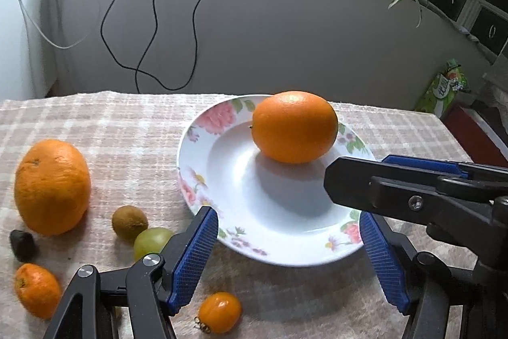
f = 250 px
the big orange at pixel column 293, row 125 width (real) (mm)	72
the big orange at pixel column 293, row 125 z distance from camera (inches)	7.7
